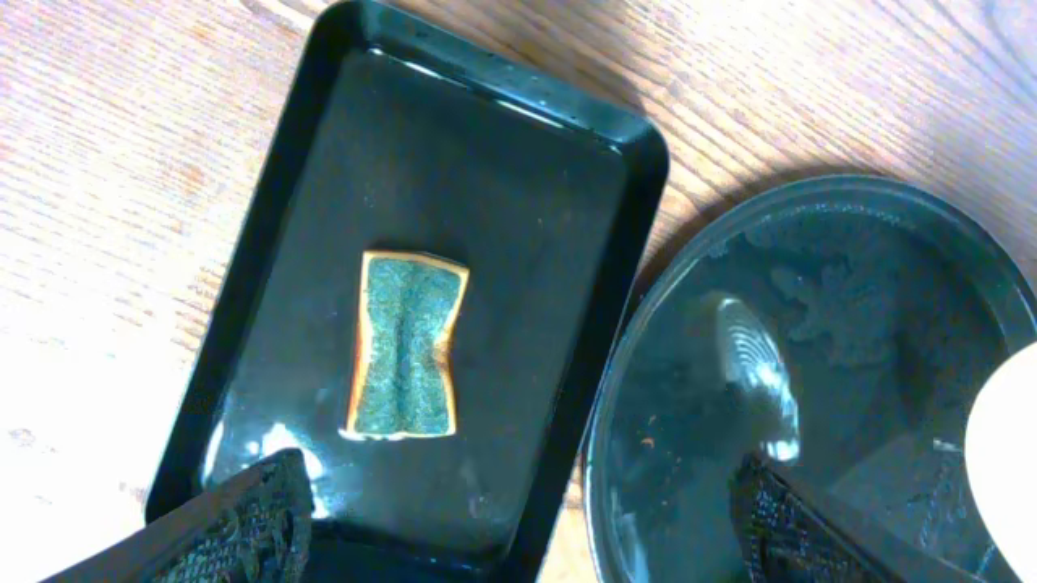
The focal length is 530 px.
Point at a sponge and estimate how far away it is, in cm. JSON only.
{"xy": [412, 282], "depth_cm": 26.4}
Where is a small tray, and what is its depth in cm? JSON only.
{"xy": [448, 156], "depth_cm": 28.9}
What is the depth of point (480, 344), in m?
0.296
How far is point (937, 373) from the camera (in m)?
0.369
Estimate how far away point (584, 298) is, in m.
0.309
